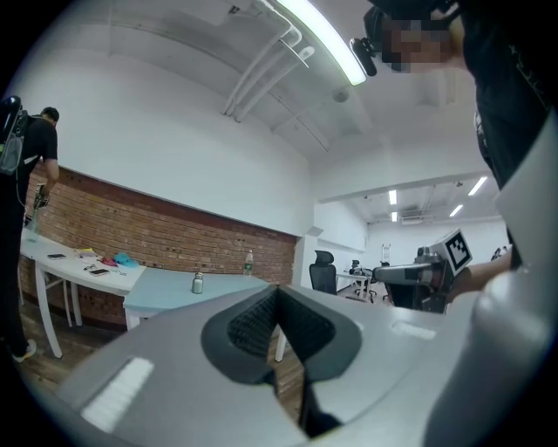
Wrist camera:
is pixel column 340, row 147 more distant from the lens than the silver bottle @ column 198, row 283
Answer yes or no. Yes.
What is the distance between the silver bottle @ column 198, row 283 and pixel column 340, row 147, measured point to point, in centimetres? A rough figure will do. Around 281 centimetres.
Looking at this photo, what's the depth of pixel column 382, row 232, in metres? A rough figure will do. Close to 5.23 metres.
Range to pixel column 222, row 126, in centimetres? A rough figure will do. Estimated at 135 centimetres.
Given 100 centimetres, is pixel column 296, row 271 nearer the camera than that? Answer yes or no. No.
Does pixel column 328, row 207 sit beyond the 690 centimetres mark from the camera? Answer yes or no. No.
